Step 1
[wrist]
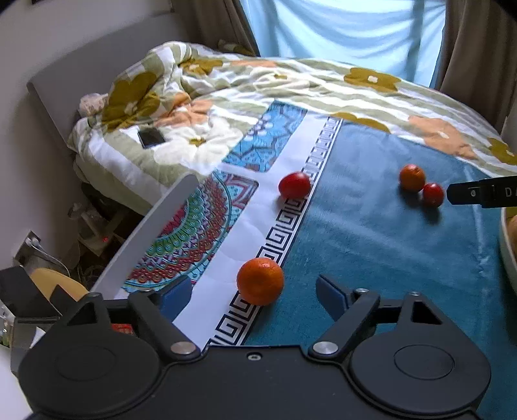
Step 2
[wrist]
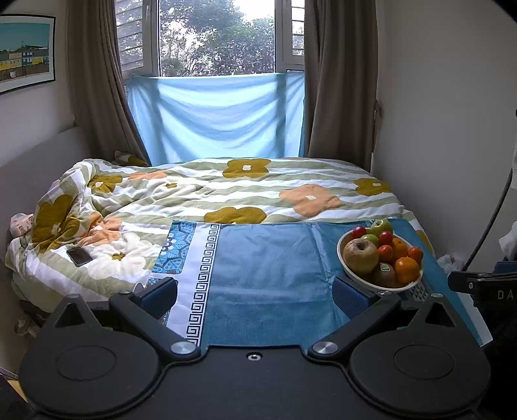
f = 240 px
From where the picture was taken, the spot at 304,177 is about 50.0in away.
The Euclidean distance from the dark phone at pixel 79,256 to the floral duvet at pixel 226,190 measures 29.6in.
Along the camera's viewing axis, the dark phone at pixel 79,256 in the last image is 29.8in out.
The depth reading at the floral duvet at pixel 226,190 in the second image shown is 46.5in.
